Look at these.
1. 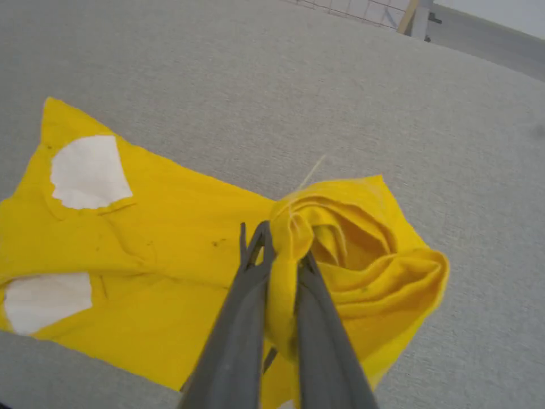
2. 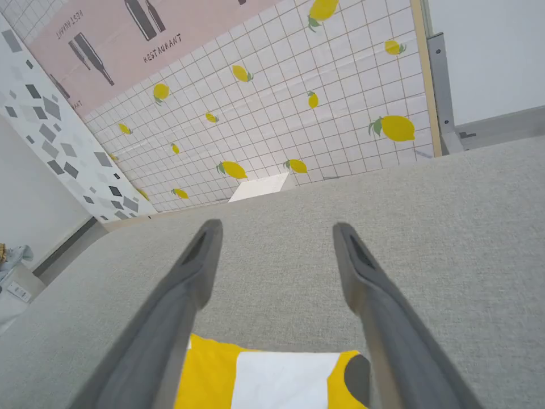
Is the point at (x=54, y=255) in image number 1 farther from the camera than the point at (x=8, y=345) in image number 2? No.
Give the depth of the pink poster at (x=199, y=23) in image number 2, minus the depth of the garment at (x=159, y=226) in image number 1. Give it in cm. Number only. 56.4
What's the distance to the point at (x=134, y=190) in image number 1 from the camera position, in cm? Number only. 22.1
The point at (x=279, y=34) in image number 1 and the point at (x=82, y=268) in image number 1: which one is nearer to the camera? point at (x=82, y=268) in image number 1
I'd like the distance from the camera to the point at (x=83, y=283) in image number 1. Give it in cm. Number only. 20.4
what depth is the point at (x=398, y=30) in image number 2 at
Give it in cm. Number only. 65.4
